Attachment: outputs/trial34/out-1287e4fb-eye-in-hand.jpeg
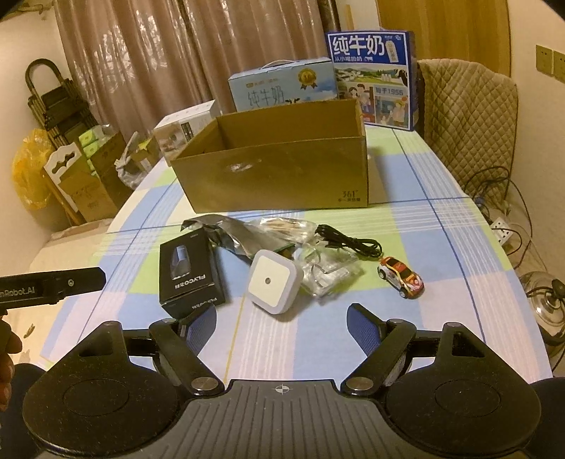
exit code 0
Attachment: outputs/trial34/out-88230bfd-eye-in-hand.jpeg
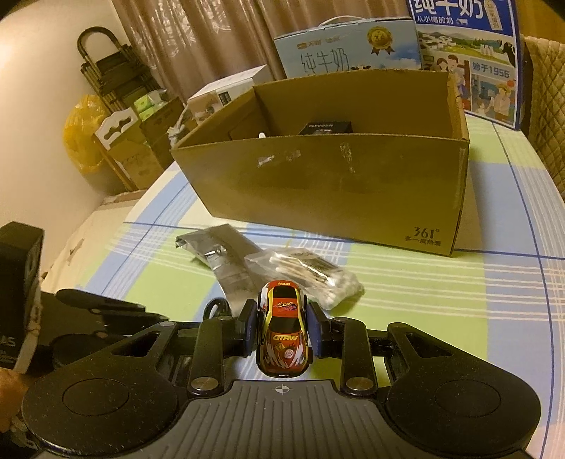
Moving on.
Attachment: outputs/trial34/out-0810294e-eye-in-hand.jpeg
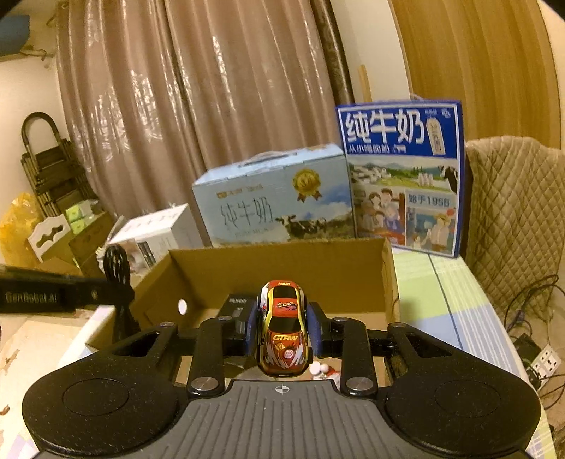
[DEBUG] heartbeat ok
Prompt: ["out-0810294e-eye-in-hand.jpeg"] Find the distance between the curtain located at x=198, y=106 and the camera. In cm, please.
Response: 119.2

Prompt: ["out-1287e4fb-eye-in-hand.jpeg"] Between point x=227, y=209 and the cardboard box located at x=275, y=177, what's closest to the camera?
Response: cardboard box located at x=275, y=177

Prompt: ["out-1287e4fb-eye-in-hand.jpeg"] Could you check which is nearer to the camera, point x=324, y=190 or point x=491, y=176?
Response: point x=324, y=190

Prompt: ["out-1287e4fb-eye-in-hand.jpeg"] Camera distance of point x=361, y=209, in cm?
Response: 42.1

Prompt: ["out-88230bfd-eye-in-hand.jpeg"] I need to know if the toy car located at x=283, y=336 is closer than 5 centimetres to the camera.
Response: no

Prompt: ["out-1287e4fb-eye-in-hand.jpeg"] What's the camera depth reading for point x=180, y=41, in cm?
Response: 112.7

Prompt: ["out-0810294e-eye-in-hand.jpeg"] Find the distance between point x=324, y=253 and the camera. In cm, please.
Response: 32.8

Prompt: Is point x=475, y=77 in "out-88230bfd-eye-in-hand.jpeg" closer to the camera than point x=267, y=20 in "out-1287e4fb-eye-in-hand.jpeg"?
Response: yes

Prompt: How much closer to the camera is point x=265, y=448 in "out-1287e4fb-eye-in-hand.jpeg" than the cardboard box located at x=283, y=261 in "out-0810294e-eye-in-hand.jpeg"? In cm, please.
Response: 31.3

